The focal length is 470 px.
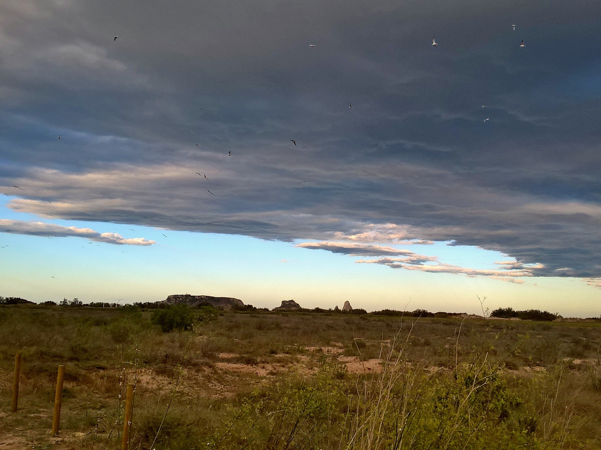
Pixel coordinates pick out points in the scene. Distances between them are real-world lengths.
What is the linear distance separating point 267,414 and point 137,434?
2.88 metres

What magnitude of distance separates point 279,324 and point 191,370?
864 inches

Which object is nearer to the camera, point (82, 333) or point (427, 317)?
point (82, 333)

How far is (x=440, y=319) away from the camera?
5660cm

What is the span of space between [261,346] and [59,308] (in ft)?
143

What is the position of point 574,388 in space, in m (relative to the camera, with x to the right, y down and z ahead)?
(7.09, 4.26, 11.57)

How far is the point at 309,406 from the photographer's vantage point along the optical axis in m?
7.12

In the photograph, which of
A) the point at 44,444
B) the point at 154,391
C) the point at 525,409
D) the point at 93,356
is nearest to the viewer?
the point at 525,409

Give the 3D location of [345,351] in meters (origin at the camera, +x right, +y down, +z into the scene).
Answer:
(2.23, 6.19, 22.60)

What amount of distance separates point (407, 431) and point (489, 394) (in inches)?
56.3

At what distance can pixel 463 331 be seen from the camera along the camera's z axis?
117 feet

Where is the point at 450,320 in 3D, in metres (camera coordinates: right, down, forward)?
(17.48, 11.23, 53.30)

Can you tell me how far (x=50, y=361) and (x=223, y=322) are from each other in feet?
67.3

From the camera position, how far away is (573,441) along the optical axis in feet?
23.0

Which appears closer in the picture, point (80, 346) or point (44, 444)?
point (44, 444)

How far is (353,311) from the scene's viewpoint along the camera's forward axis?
76.4 m

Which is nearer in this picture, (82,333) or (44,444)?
(44,444)

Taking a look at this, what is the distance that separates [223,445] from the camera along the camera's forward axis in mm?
7666

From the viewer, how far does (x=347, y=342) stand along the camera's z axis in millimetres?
27400

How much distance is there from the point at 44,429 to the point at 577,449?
10.5 meters

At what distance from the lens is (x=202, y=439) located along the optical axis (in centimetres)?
859

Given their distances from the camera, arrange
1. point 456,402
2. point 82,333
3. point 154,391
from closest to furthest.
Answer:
point 456,402, point 154,391, point 82,333

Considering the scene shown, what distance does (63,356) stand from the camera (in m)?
18.5
